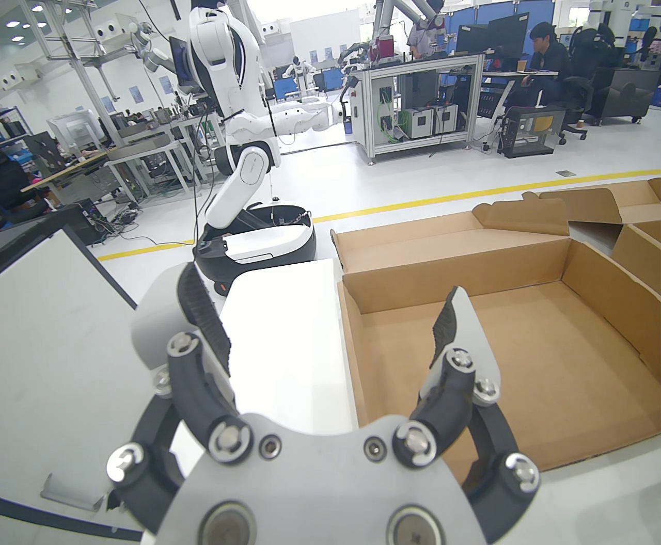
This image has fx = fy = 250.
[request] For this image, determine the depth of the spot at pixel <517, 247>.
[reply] 31 centimeters.
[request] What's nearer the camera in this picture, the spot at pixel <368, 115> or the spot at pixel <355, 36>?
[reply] The spot at pixel <368, 115>.
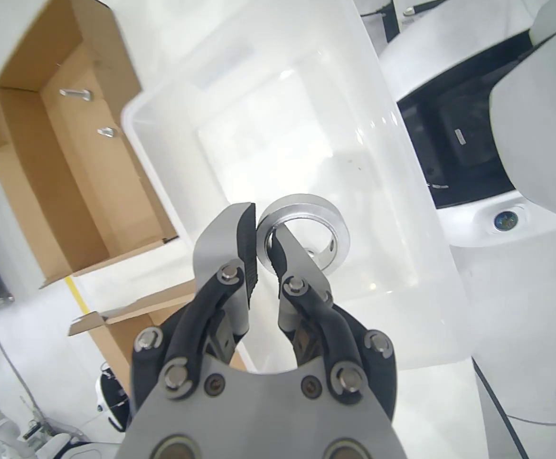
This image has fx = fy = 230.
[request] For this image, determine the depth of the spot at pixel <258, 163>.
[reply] 27 centimeters.
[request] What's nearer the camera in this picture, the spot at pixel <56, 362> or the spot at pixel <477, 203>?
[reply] The spot at pixel <477, 203>.
